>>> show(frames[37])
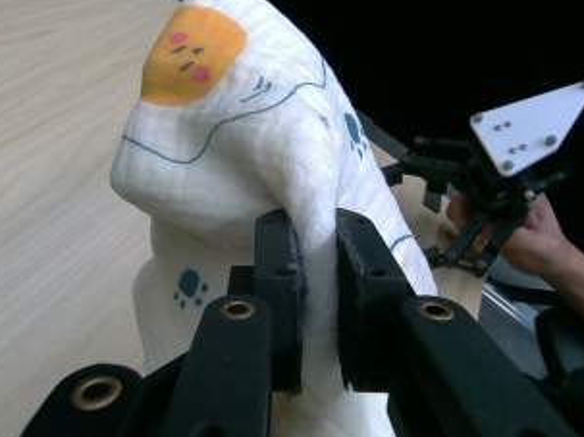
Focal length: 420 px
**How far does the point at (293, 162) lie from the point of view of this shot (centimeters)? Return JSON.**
{"estimate_cm": 9.8}

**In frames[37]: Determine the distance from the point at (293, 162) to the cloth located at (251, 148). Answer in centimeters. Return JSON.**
{"estimate_cm": 1.4}

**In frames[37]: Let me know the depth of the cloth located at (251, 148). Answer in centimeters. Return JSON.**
{"estimate_cm": 10.6}

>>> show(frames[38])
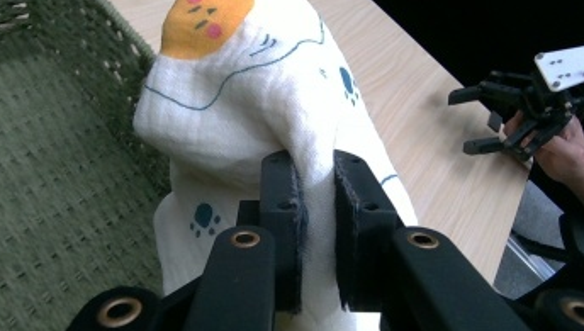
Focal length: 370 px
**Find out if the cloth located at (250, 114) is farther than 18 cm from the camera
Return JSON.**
{"estimate": false}

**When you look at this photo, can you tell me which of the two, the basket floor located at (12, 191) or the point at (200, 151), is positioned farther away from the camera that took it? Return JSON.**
{"estimate": "basket floor located at (12, 191)"}

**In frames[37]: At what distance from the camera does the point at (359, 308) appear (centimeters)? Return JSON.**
{"estimate_cm": 7.9}

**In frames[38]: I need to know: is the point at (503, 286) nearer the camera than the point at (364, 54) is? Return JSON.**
{"estimate": false}

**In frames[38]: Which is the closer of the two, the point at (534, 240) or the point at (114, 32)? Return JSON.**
{"estimate": "point at (114, 32)"}

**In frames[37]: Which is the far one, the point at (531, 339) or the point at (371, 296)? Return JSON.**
{"estimate": "point at (531, 339)"}

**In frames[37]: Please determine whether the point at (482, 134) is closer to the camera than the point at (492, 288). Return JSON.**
{"estimate": true}

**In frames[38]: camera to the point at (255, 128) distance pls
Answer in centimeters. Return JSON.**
{"estimate_cm": 11.6}

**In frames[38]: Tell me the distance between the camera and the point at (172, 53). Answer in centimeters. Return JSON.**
{"estimate_cm": 12.8}

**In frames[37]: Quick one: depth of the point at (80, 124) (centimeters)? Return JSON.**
{"estimate_cm": 33.1}

